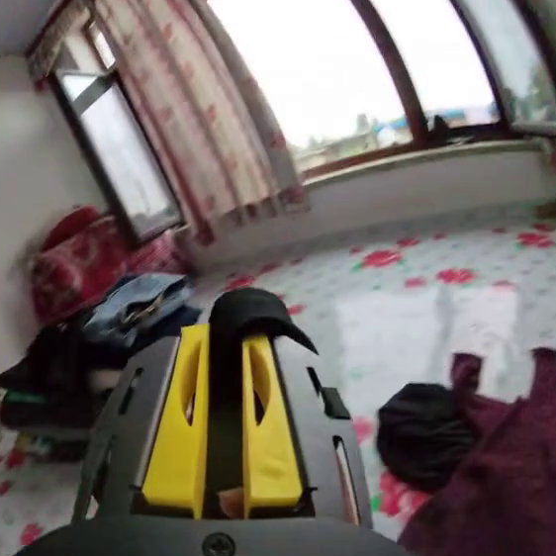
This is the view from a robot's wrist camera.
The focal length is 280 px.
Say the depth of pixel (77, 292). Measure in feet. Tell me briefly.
Its depth is about 4.5 ft.

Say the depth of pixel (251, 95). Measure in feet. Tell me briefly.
Its depth is about 5.0 ft.

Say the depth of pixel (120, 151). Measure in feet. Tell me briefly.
Its depth is about 6.1 ft.

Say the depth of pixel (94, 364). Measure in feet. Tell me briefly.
Its depth is about 2.1 ft.

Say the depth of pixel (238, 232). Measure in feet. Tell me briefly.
Its depth is about 6.5 ft.

